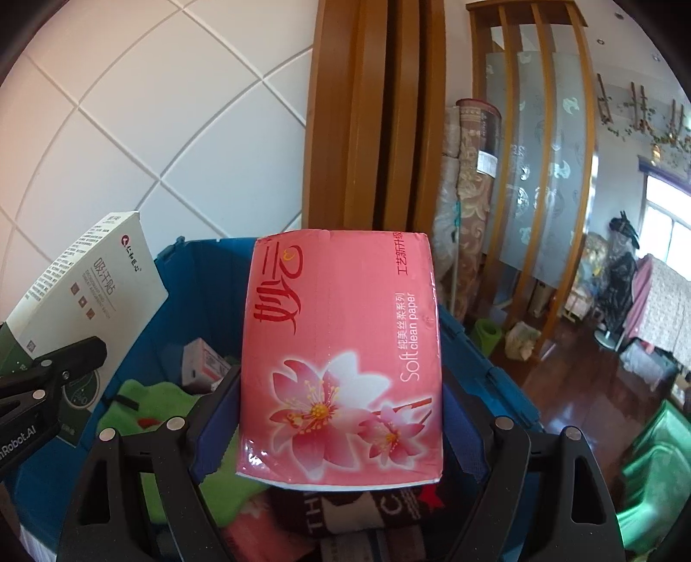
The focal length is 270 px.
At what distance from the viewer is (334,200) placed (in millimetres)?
754

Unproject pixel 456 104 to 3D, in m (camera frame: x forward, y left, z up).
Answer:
(0.842, -0.488, 0.801)

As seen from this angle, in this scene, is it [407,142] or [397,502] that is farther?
[407,142]

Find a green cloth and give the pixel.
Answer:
(173, 402)

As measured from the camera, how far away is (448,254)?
98.0cm

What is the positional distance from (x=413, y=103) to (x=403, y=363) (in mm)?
878

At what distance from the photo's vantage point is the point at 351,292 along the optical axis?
0.365ft

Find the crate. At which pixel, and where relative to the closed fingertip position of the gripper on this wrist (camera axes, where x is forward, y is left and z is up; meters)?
[194, 277], offset (0.196, 0.201, 0.058)

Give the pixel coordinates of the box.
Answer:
(82, 303)

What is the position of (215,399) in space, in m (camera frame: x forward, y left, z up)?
(0.084, 0.046, -0.039)

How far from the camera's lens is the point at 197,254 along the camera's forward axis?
1.035 feet

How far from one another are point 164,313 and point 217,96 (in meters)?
0.58

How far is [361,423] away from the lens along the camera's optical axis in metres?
0.09

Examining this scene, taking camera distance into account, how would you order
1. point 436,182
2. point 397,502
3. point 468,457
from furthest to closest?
point 436,182 → point 397,502 → point 468,457

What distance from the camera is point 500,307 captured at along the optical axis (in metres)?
1.26

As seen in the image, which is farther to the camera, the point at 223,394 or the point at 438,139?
the point at 438,139

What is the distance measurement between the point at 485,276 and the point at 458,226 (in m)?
0.39

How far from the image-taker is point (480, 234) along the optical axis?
0.99 m

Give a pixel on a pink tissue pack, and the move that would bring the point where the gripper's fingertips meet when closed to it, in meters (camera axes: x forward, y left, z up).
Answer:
(341, 346), offset (-0.026, 0.001, 0.016)

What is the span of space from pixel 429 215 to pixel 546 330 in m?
0.76

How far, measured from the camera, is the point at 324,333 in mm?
105
